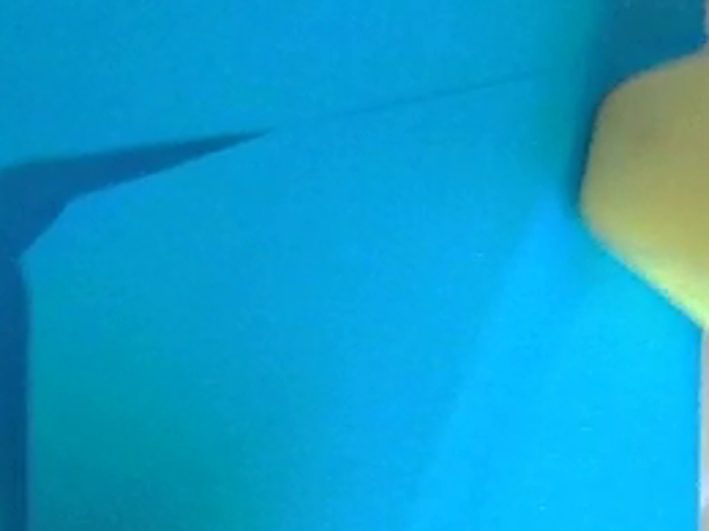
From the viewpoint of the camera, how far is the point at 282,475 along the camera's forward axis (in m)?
0.088

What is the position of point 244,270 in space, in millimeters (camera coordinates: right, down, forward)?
(-9, 1, 84)

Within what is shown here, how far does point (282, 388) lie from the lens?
8.7 centimetres

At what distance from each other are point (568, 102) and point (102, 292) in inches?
2.26

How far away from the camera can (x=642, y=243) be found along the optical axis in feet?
0.356

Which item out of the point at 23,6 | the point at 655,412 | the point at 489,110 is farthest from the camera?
the point at 655,412

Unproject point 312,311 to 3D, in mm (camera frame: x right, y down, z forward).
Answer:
(-4, 4, 89)

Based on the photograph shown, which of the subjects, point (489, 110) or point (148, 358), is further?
point (489, 110)

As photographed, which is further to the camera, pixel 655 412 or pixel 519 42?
pixel 655 412

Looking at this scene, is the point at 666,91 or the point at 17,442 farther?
the point at 666,91

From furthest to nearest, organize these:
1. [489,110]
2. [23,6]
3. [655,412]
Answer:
1. [655,412]
2. [489,110]
3. [23,6]

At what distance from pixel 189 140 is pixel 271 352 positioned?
18mm

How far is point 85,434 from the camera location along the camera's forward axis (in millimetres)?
74

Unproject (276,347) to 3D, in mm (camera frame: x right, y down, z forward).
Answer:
(-6, 7, 87)

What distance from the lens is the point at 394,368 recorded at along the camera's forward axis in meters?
0.097

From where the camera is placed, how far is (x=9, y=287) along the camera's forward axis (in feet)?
0.228

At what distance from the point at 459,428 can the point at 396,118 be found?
0.031 metres

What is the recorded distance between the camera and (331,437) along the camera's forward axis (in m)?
0.092

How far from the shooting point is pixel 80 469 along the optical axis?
0.244ft

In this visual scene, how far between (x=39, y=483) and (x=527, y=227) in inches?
2.24

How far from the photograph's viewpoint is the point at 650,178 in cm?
10.8

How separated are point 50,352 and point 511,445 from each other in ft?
0.179
